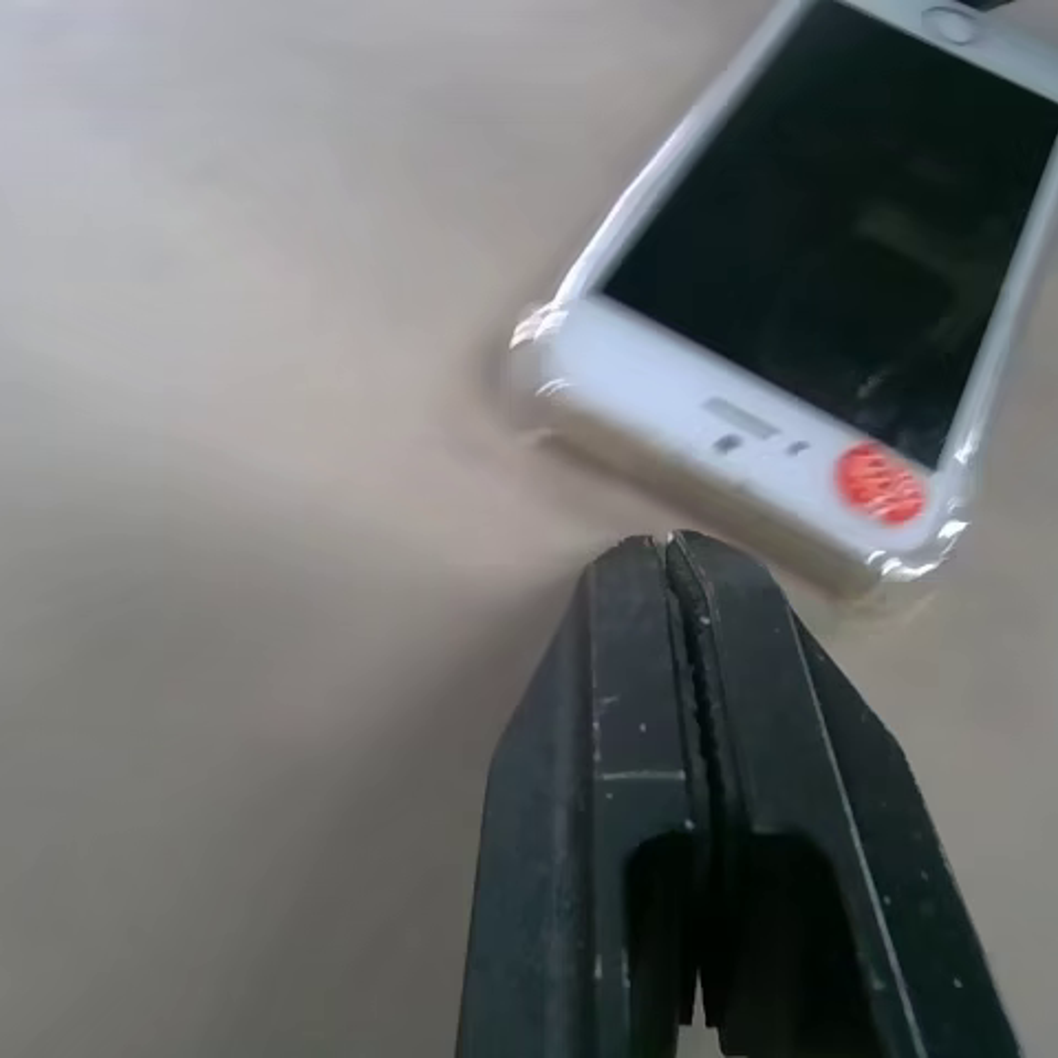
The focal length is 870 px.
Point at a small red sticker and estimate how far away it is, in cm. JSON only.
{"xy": [880, 479], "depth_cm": 11.0}
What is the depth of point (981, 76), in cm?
15.3
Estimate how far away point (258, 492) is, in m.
0.101
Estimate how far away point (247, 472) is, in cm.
10.2
